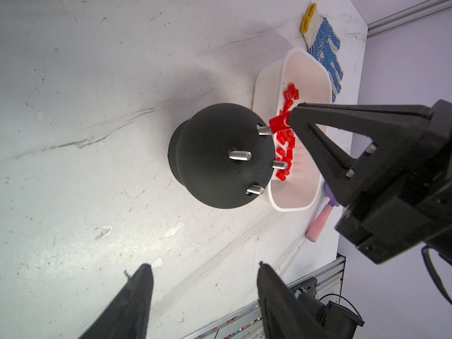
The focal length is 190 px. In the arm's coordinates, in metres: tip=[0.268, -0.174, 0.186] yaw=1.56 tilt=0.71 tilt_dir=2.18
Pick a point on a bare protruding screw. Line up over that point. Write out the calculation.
Bare protruding screw: pixel (243, 156)
Spot straight below the gripper: (128, 202)
Gap right in the picture: about 0.072 m
Gap up in the picture: about 0.054 m
Picture right, in the arm's axes = (cos(yaw), sin(yaw)) = (cos(1.56), sin(1.56)) = (0.011, 1.000)
Picture up, in the arm's axes = (-sin(yaw), cos(yaw)) = (-1.000, 0.011)
Move = gap right * picture right + gap up * picture up = 0.072 * (0.011, 1.000) + 0.054 * (-1.000, 0.011) = (-0.053, 0.073) m
Goal = tip + move = (0.268, -0.174) + (-0.053, 0.073) = (0.215, -0.101) m
Length of the move = sqrt((-0.053)^2 + 0.073^2) = 0.090 m
Already lined up (within 0.02 m)? 0.090 >= 0.02, so no
